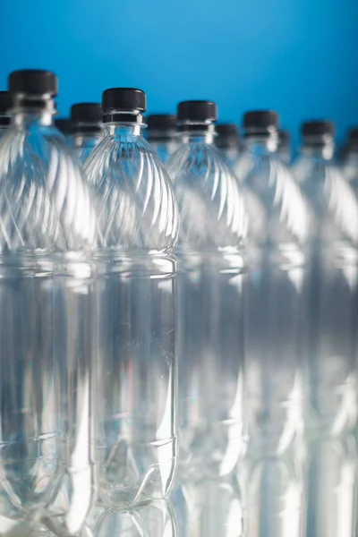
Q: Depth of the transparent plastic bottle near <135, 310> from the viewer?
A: The transparent plastic bottle near <135, 310> appears at a camera distance of 769 mm.
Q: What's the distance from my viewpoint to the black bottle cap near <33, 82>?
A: The black bottle cap near <33, 82> appears at a camera distance of 664 mm.
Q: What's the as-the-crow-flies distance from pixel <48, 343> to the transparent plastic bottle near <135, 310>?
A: Straight-line distance, pixel <48, 343> to the transparent plastic bottle near <135, 310>: 81 mm.
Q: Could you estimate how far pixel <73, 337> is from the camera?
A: The camera sees pixel <73, 337> at a depth of 720 mm.
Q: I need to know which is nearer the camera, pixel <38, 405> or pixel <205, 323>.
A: Weighing pixel <38, 405> against pixel <205, 323> for camera distance, the nearer is pixel <38, 405>.
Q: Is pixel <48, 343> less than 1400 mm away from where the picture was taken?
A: yes
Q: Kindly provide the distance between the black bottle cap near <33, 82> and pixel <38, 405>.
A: The Euclidean distance from the black bottle cap near <33, 82> to pixel <38, 405> measures 205 mm.
